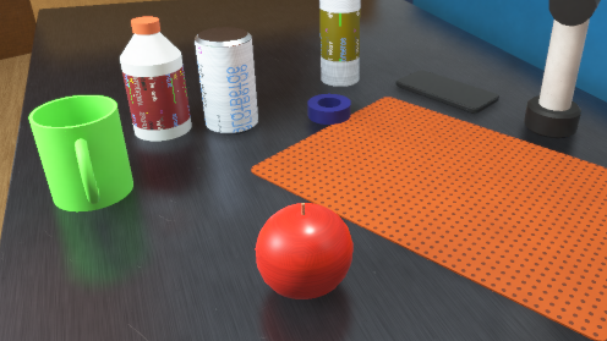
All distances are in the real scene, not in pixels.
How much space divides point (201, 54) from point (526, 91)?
0.49 meters

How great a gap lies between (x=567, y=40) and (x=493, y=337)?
1.287ft

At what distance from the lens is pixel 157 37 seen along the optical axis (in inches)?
25.90

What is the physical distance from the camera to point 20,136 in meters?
0.72

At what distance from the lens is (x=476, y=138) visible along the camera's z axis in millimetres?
674

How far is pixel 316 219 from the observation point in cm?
43.2

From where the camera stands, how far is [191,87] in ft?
2.77

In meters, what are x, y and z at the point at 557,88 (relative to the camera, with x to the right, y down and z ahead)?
(0.322, -0.104, 0.647)

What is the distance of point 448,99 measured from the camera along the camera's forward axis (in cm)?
76.4

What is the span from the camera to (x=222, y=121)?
0.70 metres

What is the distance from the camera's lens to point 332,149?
66.4 centimetres

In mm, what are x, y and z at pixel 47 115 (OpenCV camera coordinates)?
(-248, -56, 582)

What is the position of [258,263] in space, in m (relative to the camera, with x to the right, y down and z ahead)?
(-0.033, 0.072, 0.441)

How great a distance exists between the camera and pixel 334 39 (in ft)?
2.61

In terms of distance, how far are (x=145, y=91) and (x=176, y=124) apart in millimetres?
56
